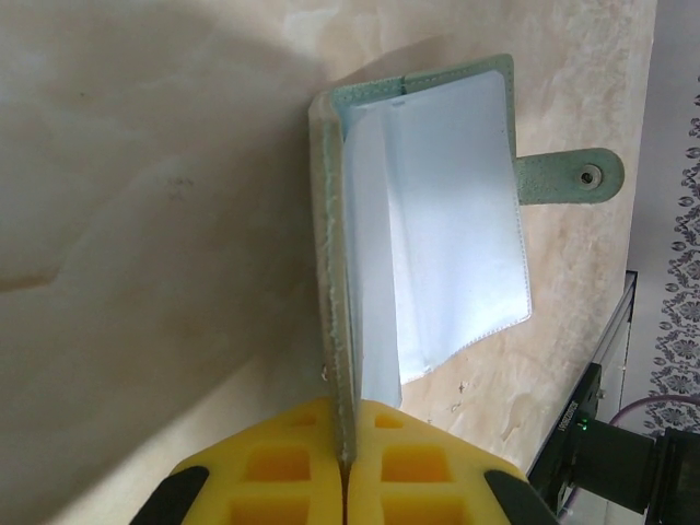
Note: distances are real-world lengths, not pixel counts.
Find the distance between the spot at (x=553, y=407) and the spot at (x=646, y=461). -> ~3.2 inches
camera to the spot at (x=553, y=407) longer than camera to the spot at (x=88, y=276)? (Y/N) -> Y
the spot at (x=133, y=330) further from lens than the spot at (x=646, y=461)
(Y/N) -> N
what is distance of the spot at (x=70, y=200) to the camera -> ~2.9 inches
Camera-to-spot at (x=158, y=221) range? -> ~3.4 inches
